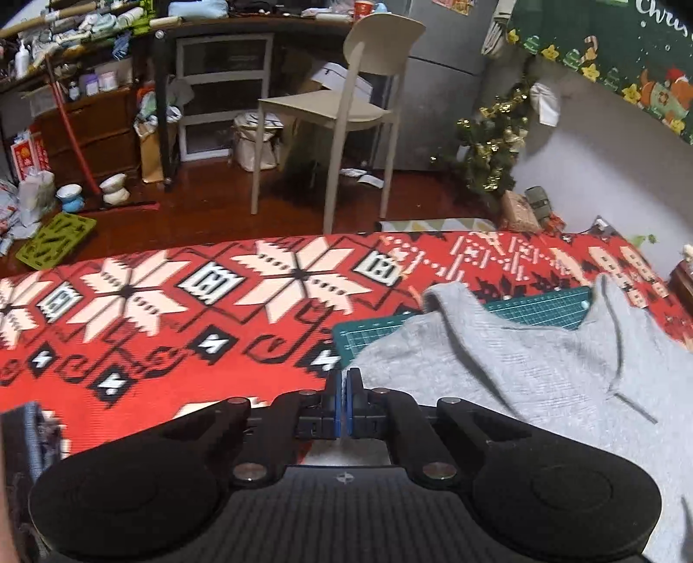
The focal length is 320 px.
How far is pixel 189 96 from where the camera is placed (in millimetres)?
1122

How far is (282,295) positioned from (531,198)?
4.355 ft

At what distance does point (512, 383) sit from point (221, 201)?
1.259m

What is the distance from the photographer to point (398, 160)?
4.833ft

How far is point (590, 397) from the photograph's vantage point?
0.585 feet

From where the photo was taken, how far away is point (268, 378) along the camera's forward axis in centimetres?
17.2

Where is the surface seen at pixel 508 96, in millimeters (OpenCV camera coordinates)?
(731, -925, 1098)

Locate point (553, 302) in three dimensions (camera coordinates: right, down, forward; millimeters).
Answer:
(196, 0, 259)

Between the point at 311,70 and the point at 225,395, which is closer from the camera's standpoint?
the point at 225,395

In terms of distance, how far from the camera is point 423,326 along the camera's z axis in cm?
19.8

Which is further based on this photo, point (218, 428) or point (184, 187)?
point (184, 187)

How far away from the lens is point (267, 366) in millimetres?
177

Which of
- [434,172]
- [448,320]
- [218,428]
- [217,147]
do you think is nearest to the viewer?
[218,428]

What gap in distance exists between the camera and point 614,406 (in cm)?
18.0

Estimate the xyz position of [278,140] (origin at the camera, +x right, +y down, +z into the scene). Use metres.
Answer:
(-0.312, -0.745, 1.337)

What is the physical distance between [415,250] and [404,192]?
1.258 metres

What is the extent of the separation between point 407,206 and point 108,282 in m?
1.288

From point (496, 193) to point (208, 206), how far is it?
1263 millimetres

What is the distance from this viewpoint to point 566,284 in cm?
28.9

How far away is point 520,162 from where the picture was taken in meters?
1.288

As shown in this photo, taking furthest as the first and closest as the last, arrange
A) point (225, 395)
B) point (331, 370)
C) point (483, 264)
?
point (483, 264) → point (225, 395) → point (331, 370)

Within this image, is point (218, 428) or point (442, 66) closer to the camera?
point (218, 428)

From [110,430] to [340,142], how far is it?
80.7 cm
